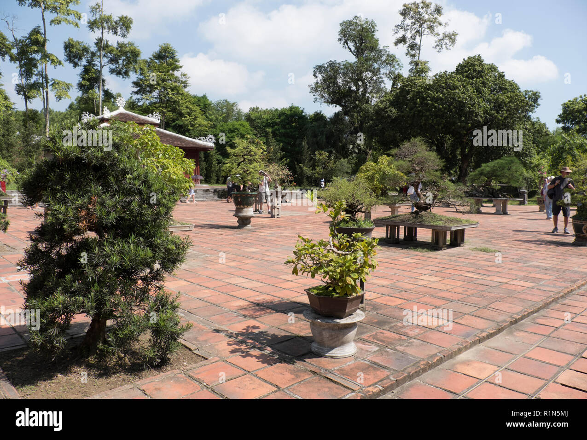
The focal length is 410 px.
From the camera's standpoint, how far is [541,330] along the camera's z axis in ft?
14.1

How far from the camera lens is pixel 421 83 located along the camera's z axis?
27.8 metres

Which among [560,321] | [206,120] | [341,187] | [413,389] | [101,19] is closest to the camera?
[413,389]

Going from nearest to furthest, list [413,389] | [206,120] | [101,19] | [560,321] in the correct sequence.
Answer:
[413,389]
[560,321]
[101,19]
[206,120]

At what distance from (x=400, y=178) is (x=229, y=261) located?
444cm

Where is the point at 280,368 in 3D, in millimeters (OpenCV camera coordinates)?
(-107, 1192, 3265)

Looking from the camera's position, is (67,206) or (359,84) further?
(359,84)

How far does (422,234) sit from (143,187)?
30.6ft

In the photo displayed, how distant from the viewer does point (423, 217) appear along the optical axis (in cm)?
914

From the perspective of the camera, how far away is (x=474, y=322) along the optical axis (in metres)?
4.38

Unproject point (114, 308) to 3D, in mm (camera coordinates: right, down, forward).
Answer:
(-1379, 684, 3145)

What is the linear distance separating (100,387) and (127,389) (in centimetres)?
21

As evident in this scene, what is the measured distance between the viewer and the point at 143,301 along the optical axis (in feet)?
10.9

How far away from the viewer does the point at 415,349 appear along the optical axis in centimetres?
368

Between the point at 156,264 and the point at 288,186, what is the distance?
26.9 meters

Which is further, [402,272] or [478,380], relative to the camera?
[402,272]

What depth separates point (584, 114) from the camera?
39551 mm

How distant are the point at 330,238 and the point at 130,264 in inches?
77.1

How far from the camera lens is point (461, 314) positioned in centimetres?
467

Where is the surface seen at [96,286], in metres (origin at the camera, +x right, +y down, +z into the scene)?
(-1.47, 0.49, 3.04)

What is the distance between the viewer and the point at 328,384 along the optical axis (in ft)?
9.93

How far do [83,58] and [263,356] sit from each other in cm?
4077
